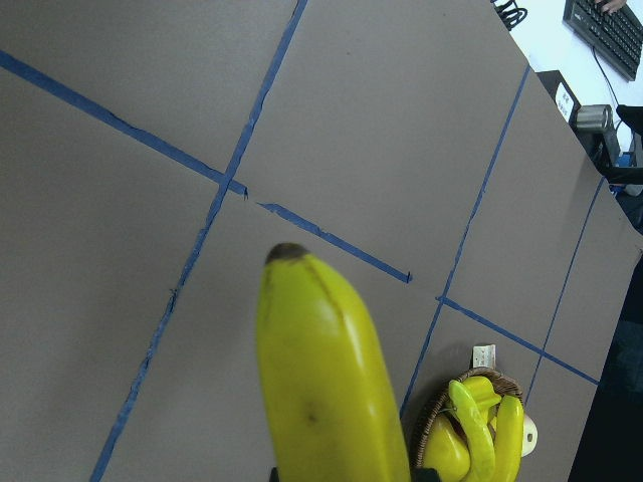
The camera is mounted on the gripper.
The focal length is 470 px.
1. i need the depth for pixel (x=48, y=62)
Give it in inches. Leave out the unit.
12.8
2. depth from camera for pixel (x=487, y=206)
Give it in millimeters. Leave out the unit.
725
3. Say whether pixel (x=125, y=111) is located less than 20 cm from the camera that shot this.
no
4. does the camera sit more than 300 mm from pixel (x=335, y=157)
yes
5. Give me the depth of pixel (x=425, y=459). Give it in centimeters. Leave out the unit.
64.4
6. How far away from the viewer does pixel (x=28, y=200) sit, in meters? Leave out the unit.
0.332
